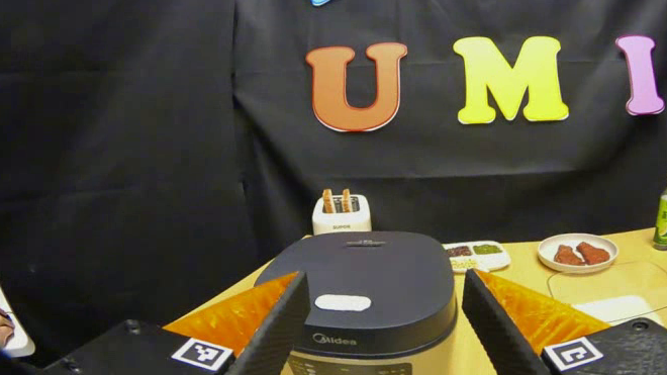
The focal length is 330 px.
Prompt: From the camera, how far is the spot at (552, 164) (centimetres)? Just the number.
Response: 80.4

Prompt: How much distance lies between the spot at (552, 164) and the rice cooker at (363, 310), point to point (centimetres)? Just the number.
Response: 85.0

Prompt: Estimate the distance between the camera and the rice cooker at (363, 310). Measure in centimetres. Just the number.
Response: 26.1

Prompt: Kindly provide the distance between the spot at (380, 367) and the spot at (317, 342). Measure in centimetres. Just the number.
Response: 6.1

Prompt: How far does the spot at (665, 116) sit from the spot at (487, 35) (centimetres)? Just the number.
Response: 69.6

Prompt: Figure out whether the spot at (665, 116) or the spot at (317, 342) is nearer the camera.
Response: spot at (317, 342)

